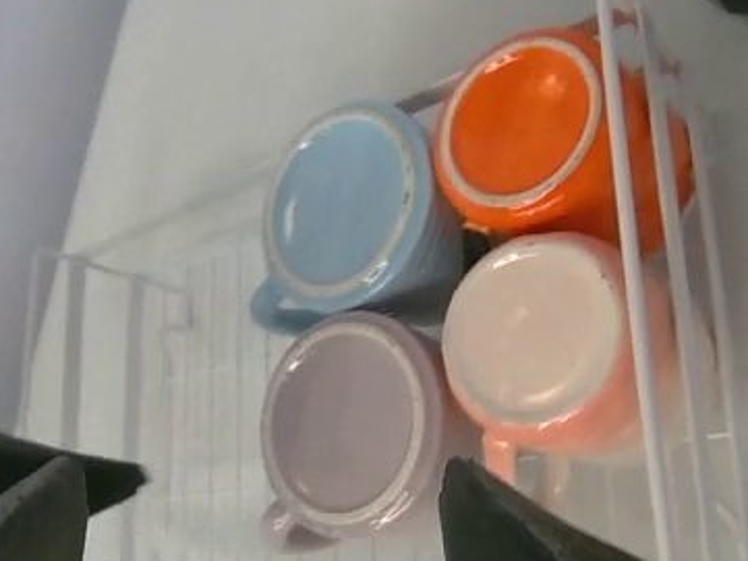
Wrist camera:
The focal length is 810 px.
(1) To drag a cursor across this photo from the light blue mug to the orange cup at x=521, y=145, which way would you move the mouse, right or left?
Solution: Right
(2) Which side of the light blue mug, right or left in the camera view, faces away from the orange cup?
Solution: Left
